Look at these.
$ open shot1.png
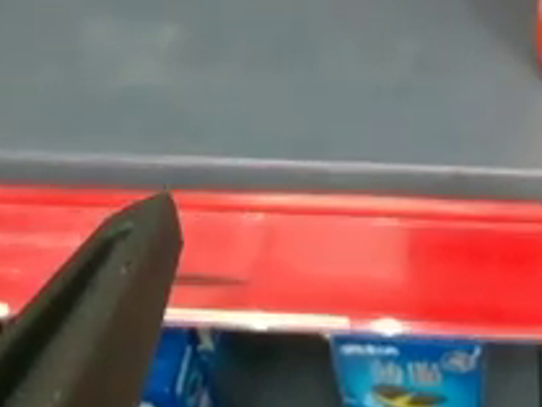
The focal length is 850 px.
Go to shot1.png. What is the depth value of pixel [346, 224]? 0.239 meters
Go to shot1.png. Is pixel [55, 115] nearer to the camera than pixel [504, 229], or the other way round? Pixel [504, 229]
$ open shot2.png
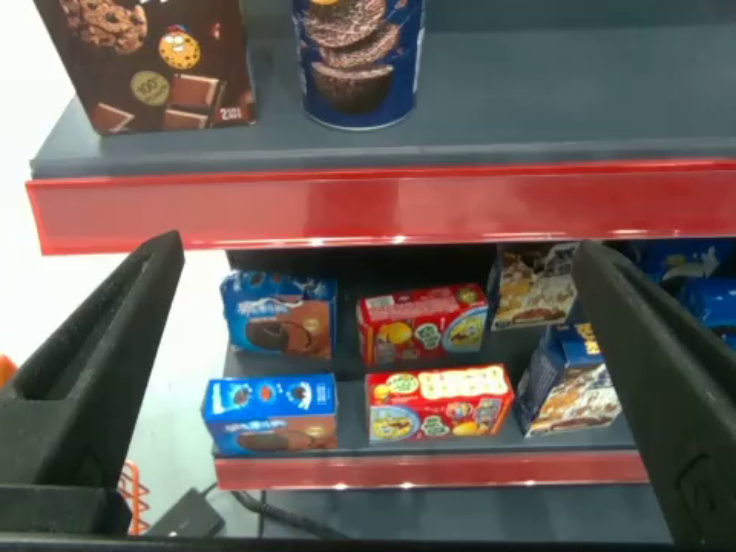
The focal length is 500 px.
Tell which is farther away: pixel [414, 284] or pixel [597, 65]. Pixel [414, 284]
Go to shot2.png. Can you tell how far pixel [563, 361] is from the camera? 0.458 meters
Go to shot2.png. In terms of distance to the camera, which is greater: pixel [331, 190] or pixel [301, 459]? Pixel [301, 459]
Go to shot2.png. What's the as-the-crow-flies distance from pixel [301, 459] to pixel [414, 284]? 0.228 meters
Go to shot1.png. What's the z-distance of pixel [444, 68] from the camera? 0.266 meters
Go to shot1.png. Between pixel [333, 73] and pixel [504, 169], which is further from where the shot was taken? Pixel [333, 73]
